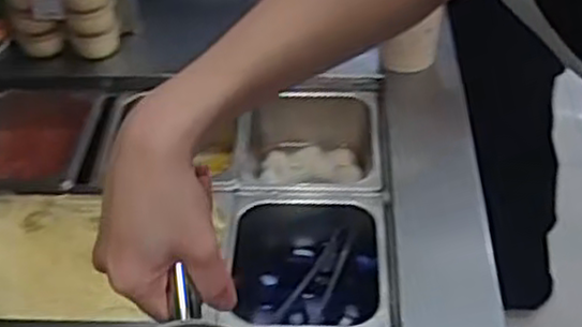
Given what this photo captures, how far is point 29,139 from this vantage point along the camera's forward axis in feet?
2.994

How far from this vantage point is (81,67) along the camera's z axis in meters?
0.957

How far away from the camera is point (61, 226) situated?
32.40 inches

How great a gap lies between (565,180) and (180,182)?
1.297 m

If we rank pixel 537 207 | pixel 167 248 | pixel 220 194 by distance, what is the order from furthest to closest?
pixel 537 207, pixel 220 194, pixel 167 248

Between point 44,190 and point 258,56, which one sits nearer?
point 258,56

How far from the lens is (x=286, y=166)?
932mm

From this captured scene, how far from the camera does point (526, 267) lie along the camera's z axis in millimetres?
1543

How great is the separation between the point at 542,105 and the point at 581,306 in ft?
1.367

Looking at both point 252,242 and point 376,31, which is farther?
point 252,242

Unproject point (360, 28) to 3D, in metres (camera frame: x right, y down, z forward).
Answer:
(0.037, -0.072, 0.422)

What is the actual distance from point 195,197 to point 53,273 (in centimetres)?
50.9

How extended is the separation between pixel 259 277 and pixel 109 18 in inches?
14.39

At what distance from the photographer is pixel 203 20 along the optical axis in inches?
40.95

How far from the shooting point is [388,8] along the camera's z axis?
0.422 metres

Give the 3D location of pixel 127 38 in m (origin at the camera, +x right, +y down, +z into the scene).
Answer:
(-0.204, -0.156, 0.984)

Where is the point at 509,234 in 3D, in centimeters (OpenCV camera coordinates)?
(41.9, 13.6, 152.1)

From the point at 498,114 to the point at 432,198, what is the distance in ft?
2.041

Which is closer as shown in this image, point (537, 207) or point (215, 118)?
point (215, 118)

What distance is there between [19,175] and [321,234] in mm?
343

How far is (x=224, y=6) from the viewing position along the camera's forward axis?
1.071 meters

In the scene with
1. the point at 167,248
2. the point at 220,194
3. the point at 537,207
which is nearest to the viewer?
the point at 167,248

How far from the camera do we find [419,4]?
1.410ft
